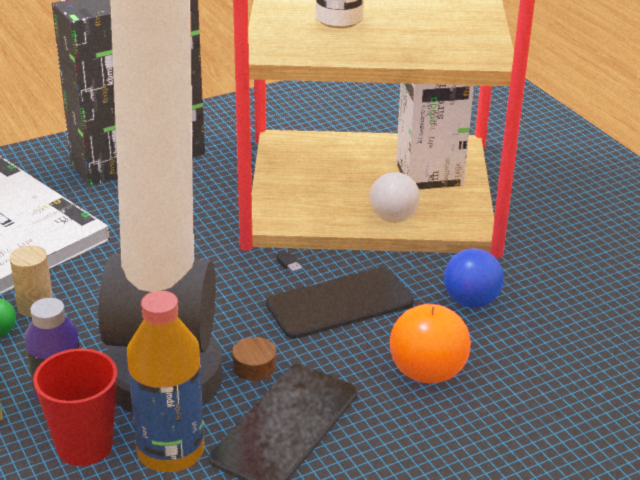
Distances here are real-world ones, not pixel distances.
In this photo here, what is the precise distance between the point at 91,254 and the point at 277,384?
0.311 meters

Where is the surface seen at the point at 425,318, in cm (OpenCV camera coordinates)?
(10.1, 7.5, 115.7)

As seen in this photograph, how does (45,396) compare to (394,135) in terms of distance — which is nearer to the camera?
(45,396)

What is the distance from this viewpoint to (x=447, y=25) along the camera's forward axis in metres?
1.329

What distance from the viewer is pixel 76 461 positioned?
3.557 ft

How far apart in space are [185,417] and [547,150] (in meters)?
0.708

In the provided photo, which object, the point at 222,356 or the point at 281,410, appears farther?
the point at 222,356

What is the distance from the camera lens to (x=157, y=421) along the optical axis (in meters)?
1.049

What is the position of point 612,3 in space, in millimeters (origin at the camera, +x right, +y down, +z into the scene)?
(958, -774, 3952)

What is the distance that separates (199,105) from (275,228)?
0.723 ft

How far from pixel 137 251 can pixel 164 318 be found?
93mm

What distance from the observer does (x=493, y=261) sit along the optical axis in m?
1.262

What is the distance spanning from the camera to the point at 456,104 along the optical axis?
1.389 metres

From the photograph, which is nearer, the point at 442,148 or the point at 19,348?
the point at 19,348

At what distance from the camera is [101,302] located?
3.575 feet

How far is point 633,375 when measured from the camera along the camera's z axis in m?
1.202

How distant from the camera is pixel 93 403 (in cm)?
104.0
